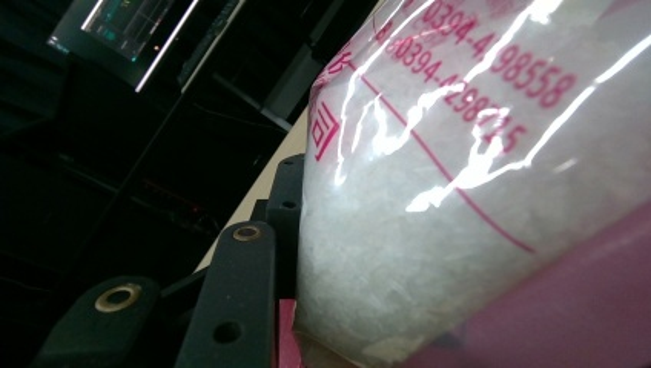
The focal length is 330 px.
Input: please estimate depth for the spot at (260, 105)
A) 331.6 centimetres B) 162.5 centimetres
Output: B
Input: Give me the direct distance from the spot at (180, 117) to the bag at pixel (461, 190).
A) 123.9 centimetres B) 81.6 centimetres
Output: A
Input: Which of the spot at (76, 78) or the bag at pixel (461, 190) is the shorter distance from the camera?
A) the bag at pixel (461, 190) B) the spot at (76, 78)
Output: A
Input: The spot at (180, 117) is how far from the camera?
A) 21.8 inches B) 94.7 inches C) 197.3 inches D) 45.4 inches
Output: D
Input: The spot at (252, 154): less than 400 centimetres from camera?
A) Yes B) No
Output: A
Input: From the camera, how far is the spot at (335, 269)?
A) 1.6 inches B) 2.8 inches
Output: B
